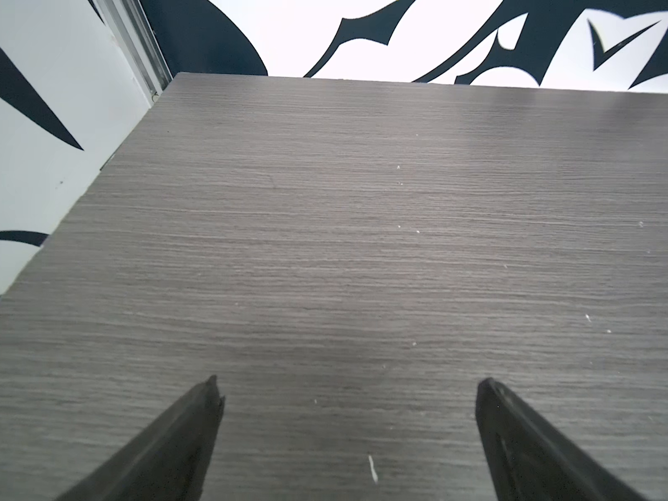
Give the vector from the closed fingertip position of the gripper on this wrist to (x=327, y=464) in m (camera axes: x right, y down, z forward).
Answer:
(-0.007, 0.049, 0.042)

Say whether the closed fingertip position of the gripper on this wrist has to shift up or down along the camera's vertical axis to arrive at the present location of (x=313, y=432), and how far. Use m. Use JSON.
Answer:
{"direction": "down", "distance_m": 0.039}

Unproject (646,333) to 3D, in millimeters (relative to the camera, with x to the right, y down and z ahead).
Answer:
(197, 49, 170)

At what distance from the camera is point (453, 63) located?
0.359 meters

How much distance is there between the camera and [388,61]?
14.37 inches

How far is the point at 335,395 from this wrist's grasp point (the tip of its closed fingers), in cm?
6.5

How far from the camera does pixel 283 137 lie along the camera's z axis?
0.297 m

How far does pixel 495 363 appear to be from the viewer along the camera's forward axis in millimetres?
162

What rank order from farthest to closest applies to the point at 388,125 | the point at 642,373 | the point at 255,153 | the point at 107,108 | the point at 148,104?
the point at 148,104 → the point at 107,108 → the point at 388,125 → the point at 255,153 → the point at 642,373

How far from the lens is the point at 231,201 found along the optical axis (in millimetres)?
244

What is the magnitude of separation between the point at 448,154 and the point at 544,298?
15.4 centimetres

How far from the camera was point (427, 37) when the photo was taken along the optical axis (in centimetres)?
34.4

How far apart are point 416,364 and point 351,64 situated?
362 millimetres

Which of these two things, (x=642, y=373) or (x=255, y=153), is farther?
(x=255, y=153)

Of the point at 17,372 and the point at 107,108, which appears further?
the point at 107,108

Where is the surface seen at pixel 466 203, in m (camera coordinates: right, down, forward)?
(0.114, -0.038, 0.236)

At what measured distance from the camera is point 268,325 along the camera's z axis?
18.0 cm

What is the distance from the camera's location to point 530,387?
155 millimetres

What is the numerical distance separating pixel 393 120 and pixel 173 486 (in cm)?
32.7

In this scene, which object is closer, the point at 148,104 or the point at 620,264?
the point at 620,264

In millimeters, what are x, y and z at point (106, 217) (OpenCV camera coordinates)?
(-191, -27, 241)

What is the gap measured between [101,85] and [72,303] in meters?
0.265

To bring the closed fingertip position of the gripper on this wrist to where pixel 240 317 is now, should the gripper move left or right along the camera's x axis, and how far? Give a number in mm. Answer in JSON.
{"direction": "left", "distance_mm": 63}

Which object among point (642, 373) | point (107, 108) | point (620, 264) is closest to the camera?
point (642, 373)

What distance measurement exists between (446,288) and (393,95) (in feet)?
0.852

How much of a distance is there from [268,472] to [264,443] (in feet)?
0.038

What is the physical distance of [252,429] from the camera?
0.486ft
